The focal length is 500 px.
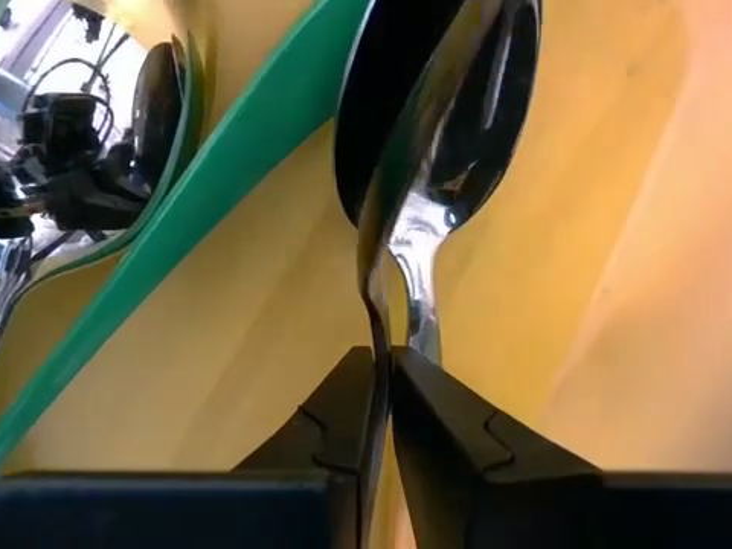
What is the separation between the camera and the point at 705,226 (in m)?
0.147

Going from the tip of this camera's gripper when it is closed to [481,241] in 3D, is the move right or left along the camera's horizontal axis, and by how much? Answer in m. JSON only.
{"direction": "right", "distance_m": 0.024}

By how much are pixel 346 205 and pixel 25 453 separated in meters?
0.084

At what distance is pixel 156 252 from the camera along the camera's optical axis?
88 millimetres

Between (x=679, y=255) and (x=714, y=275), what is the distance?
0.70 inches

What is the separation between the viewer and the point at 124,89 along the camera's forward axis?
0.270ft

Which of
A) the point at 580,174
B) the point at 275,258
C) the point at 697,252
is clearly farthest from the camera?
the point at 697,252

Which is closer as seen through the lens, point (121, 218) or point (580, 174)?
point (121, 218)

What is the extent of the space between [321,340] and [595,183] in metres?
0.080

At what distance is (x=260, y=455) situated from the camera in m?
0.061

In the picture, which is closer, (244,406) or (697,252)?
(244,406)

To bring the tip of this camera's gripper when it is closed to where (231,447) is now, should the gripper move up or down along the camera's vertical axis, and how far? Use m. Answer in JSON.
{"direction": "down", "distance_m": 0.021}

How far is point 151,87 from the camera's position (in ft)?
0.276

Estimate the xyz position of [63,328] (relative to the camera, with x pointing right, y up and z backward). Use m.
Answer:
(-0.058, -0.010, -0.090)

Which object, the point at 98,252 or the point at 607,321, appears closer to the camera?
the point at 98,252

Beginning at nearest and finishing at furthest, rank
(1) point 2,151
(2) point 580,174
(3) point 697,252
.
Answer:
(1) point 2,151, (2) point 580,174, (3) point 697,252

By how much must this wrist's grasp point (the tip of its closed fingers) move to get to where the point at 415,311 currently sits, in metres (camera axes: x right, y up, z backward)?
(0.007, 0.012, -0.003)

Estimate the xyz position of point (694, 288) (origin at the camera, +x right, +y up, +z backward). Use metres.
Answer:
(0.099, -0.004, -0.154)

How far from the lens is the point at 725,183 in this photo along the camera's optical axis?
144mm

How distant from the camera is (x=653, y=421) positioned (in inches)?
6.61

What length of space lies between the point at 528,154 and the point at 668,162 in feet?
0.147

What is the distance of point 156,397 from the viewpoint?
0.103m

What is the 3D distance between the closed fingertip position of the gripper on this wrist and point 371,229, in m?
0.031

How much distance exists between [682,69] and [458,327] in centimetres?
8.5

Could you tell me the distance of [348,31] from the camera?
89mm

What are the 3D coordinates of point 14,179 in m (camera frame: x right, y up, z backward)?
(-0.059, 0.016, -0.079)
